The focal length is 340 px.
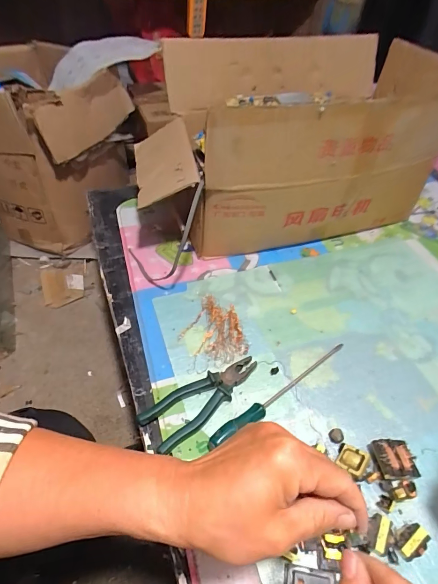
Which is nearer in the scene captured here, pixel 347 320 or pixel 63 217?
pixel 347 320

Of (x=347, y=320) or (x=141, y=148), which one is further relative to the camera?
(x=141, y=148)

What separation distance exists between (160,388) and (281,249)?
41.9cm

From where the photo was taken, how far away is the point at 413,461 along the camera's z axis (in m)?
0.442

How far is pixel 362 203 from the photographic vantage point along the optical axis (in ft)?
2.371

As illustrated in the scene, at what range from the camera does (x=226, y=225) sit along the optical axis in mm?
677

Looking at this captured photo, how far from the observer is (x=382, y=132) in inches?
23.31

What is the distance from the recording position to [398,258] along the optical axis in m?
0.762

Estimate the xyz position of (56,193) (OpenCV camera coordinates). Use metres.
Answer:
(-0.462, -0.277, 1.018)

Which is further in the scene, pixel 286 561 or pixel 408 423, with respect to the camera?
pixel 408 423

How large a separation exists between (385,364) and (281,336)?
0.180 meters

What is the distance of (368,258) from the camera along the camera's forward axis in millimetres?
761

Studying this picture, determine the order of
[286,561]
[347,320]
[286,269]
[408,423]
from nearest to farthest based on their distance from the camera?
[286,561] < [408,423] < [347,320] < [286,269]

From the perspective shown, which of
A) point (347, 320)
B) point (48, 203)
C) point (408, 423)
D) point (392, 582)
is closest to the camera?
point (392, 582)

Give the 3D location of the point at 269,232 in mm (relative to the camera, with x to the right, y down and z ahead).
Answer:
(105, -121, 712)

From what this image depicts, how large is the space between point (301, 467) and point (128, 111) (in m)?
1.130

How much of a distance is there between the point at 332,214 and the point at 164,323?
0.414m

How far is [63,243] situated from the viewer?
1129 millimetres

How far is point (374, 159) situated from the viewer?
0.630 meters

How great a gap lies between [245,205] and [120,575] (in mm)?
699

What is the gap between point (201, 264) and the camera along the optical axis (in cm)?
73.2

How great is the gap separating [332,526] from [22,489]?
0.654ft

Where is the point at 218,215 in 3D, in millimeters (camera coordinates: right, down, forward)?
(0, -141, 650)
